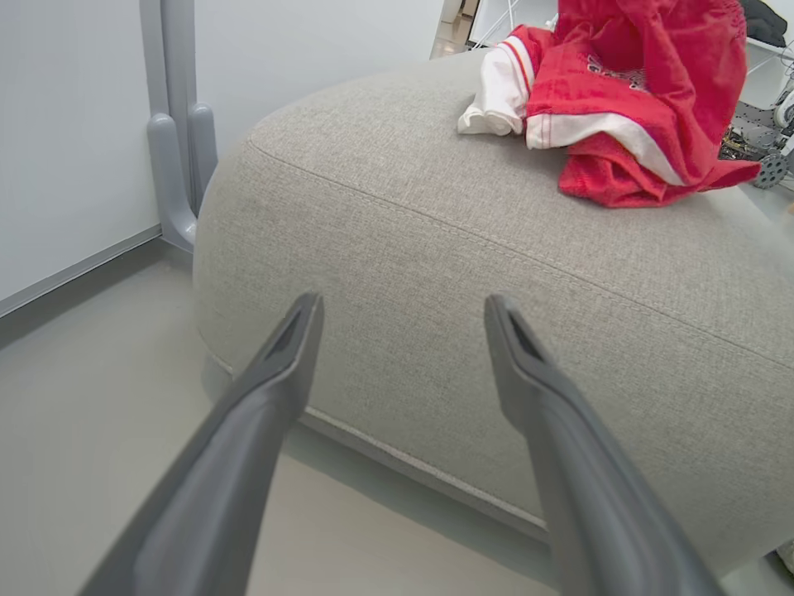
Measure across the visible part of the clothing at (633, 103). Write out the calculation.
Physical size ≈ 18.8 cm
Edge pixels: (471, 103), (736, 103)
Apparent size = 736 − 471 = 265 px
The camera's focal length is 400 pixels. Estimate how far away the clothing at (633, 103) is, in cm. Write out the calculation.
Depth = focal length × physical size ÷ apparent size = 400 × 18.8 ÷ 265 = 28.4 cm
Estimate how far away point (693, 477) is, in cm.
26.1
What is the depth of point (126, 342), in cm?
50.3
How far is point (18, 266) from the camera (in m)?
0.419
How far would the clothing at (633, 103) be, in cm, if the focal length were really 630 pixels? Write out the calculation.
Depth = focal length × physical size ÷ apparent size = 630 × 18.8 ÷ 265 = 44.7 cm
